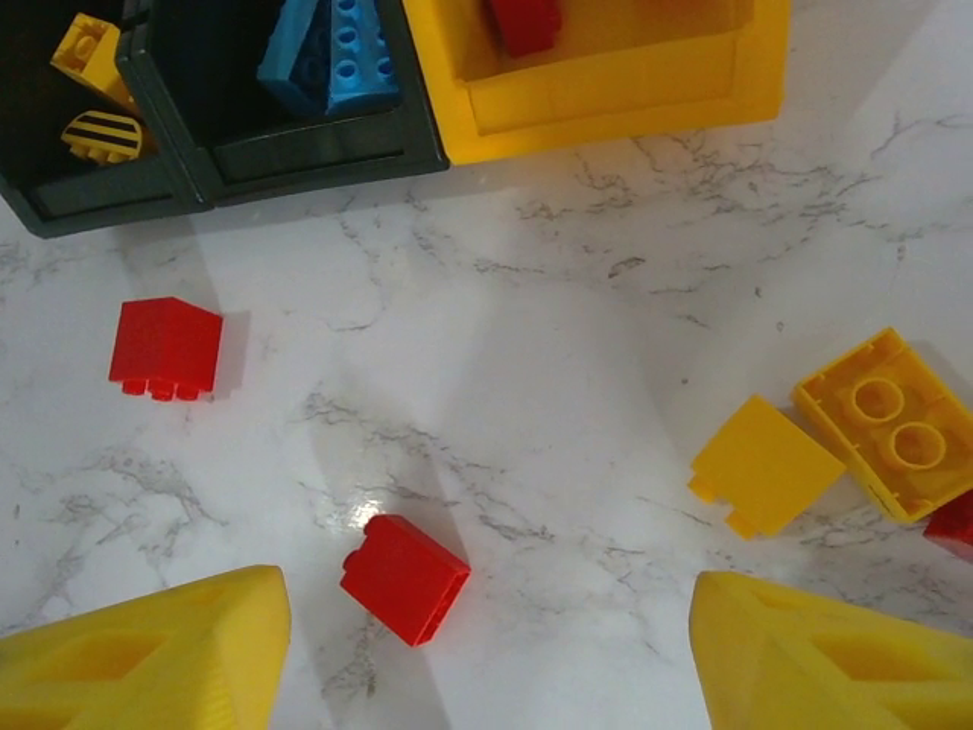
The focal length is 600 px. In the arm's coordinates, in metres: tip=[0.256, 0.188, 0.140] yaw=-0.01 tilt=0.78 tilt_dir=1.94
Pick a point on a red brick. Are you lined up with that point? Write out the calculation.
Red brick: at (405, 578)
Spot straight below the gripper: (619, 569)
Gap right in the picture ≈ -0.074 m
Gap up in the picture ≈ -0.004 m
Picture right, in the arm's axes = (cos(yaw), sin(yaw)) = (cos(-0.01), sin(-0.01)) = (1.000, -0.010)
Picture up, in the arm's axes = (-sin(yaw), cos(yaw)) = (0.010, 1.000)
Move = gap right × picture right + gap up × picture up = -0.074 × (1.000, -0.010) + (-0.004) × (0.010, 1.000) = (-0.074, -0.003) m
New position = tip + move = (0.256, 0.188) + (-0.074, -0.003) = (0.182, 0.185) m
Distance to move = √((-0.074)² + (-0.003)²) = 0.074 m
Lined up (within 0.02 m)? 0.074 ≥ 0.02, so no
